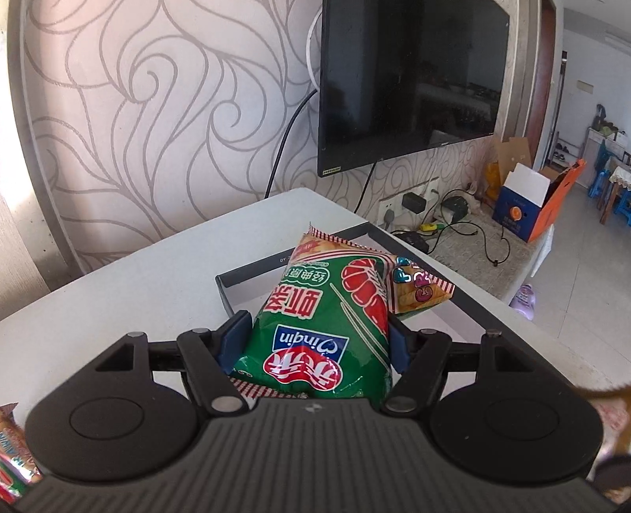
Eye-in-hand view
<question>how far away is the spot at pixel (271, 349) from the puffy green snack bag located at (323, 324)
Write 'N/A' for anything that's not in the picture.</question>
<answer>2.4 cm.</answer>
